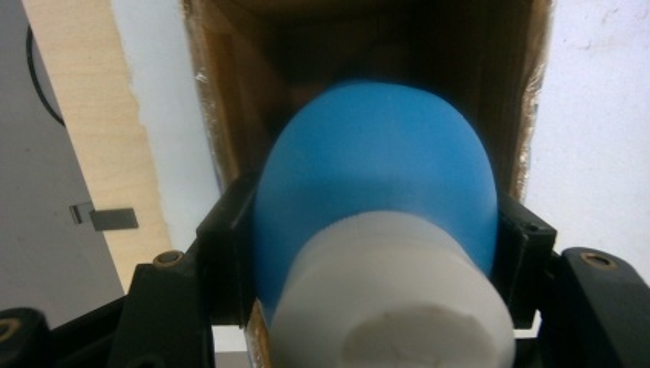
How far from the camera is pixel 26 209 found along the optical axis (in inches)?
43.35

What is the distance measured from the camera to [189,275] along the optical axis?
2.58 inches

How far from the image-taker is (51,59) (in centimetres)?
27.7

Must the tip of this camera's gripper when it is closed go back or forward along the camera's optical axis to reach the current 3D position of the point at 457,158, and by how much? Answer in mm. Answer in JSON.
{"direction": "back", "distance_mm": 37}

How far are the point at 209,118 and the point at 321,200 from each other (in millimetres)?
50

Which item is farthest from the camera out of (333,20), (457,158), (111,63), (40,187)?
(40,187)

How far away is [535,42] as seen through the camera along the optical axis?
9.3cm

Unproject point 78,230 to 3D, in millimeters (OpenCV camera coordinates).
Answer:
(-836, 158, 1120)

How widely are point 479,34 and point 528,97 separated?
42mm

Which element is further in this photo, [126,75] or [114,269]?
[114,269]

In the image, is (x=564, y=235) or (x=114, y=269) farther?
(x=114, y=269)

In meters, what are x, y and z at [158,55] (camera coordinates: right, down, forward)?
(-0.129, -0.100, 0.256)

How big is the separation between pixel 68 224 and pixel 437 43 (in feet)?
4.370

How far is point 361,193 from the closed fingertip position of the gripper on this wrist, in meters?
0.043

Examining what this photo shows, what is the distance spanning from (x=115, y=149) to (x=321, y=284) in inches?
12.44

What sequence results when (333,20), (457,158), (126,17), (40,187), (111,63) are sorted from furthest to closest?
(40,187) > (111,63) > (126,17) > (333,20) > (457,158)

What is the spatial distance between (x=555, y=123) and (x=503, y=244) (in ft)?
0.739

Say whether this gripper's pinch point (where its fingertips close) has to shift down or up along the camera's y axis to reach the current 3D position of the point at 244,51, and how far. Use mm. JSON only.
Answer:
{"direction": "up", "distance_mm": 60}

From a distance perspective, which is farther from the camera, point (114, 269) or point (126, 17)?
point (114, 269)

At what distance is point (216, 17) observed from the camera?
104 mm

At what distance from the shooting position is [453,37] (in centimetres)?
15.7

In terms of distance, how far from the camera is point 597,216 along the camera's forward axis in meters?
0.275

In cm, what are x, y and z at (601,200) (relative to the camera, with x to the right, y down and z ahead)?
(22.6, 1.3, 27.0)

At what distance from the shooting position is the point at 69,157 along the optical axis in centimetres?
103.5

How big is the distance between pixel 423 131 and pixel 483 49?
0.068 meters

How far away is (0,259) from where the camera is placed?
1.172 m

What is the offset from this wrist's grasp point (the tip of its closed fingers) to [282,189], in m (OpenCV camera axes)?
(-0.019, -0.006, -0.037)
